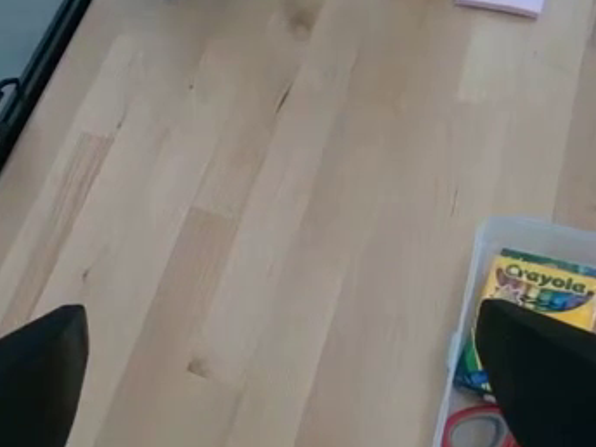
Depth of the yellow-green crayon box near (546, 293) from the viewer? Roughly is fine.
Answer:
400 mm
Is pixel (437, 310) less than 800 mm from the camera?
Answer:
yes
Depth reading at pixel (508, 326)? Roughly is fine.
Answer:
103 mm
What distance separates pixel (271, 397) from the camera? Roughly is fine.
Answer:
417 mm
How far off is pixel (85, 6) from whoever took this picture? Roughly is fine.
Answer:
577 mm
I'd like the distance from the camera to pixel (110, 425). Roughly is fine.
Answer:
412 mm
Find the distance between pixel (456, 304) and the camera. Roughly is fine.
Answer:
441 mm
